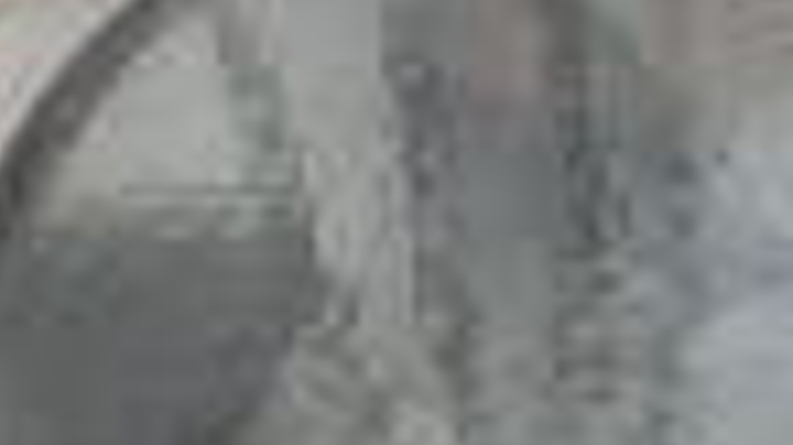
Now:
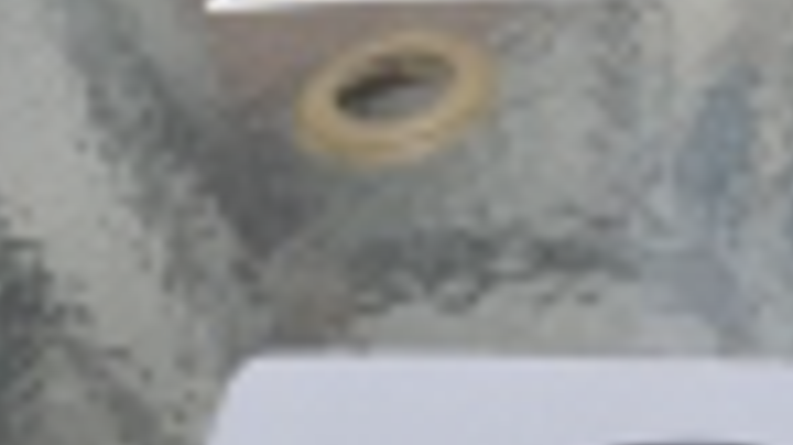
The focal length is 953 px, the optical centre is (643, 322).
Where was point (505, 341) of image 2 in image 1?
out of view
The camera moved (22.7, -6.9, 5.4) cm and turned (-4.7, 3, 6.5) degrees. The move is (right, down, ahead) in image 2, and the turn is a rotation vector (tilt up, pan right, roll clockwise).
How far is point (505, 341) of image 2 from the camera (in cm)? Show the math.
In image 1: out of view, so can't triangulate
Estimated depth ≈ 27.1 cm
